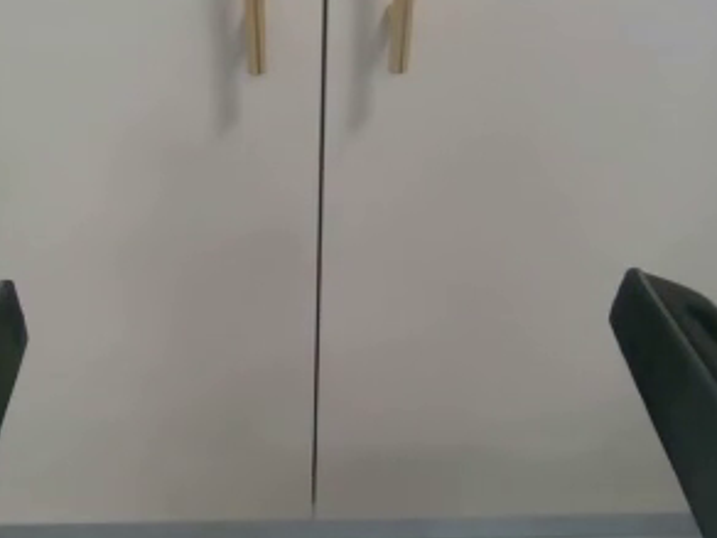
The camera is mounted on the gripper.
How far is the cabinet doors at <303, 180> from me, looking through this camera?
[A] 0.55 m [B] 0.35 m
A
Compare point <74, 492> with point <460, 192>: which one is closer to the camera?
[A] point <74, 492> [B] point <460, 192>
B
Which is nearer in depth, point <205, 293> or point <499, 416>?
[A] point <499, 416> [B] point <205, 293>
B
